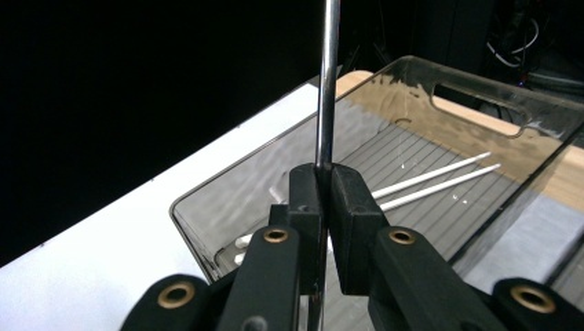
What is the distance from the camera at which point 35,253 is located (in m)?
0.312

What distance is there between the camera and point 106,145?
15.20 inches

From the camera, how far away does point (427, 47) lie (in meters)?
1.160

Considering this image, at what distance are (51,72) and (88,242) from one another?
19.0cm

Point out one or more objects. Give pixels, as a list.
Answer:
- thin metal rod (329,76)

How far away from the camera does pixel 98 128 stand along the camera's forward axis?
374mm

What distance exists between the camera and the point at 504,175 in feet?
0.848

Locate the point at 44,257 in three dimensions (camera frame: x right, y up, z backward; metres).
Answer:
(-0.253, -0.093, -0.305)

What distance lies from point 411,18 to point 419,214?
1132mm

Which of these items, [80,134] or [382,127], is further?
[80,134]

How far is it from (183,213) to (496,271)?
0.229 meters

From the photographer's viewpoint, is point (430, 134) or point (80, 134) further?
point (80, 134)

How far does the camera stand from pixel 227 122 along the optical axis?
0.487 m

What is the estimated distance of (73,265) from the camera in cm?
29.1

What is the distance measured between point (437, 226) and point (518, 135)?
0.335 feet

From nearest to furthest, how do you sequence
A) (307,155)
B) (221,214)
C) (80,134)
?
(221,214), (307,155), (80,134)

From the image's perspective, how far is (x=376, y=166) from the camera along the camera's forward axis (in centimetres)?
29.8

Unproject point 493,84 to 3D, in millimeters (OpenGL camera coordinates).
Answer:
(164, 66, -240)
